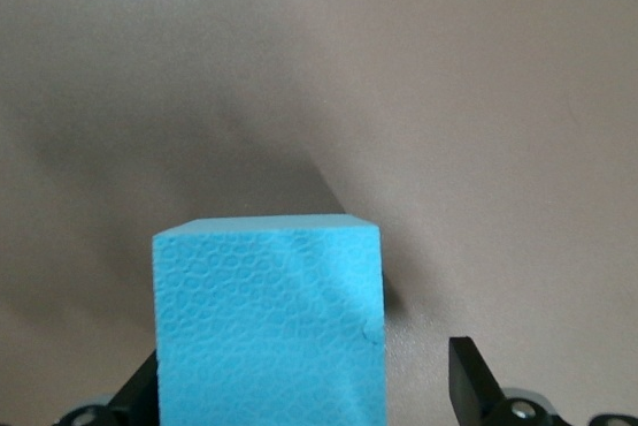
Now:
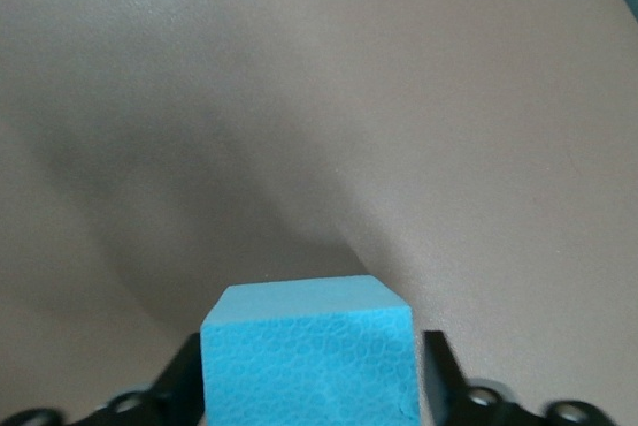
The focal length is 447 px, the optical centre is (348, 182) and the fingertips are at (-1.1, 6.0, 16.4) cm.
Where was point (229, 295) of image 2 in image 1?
[194, 222]
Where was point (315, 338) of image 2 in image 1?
[276, 255]
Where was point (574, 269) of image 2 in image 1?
[565, 222]
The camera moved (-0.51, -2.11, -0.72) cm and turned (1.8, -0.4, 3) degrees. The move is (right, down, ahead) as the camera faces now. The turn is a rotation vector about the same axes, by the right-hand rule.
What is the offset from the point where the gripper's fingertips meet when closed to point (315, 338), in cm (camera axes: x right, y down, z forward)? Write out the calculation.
Match in image 1: (276, 255)
Lens distortion: small
Corrected for the turn = (276, 255) rotated by (-1.8, 0.4, -3) degrees = (283, 273)
Shift in y = 273 - 338 = -65 px
Pixels from centre = 273 - 182 = 91 px
Depth = (focal length × move down - pixels from centre × move ahead) / shift = (447 × (-2.11) - 91 × (-0.72)) / (-65) = (-943.17 - (-65.52)) / (-65) = -877.65 / (-65) = 13.5 cm
Right of the camera = (x - centre x) × depth / focal length = (315 - 348) × 13.5 / 447 = -1.0 cm
Down from the camera = (y - centre y) × depth / focal length = (338 - 182) × 13.5 / 447 = 4.7 cm
From the fingertips = (right, down, depth) - fingertips = (-1.0, 4.7, 13.5) - (-1.1, 6.0, 16.4) = (0.1, -1.3, -2.9) cm
Between the fingers? maybe
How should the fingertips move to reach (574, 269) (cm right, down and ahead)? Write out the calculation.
Match in image 1: (565, 222)
Lens distortion: small
Corrected for the turn = (565, 222) rotated by (-1.8, 0.4, -3) degrees = (572, 225)
Shift in y = 225 - 269 = -44 px
Pixels from centre = 225 - 182 = 43 px
Depth = (focal length × move down - pixels from centre × move ahead) / shift = (447 × (-2.11) - 43 × (-0.72)) / (-44) = (-943.17 - (-30.96)) / (-44) = -912.21 / (-44) = 20.7 cm
Right of the camera ≈ 10.6 cm
Down from the camera ≈ 4.1 cm
From the fingertips = (right, down, depth) - fingertips = (10.6, 4.1, 20.7) - (-1.1, 6.0, 16.4) = (11.7, -1.9, 4.3) cm
Between the fingers? no
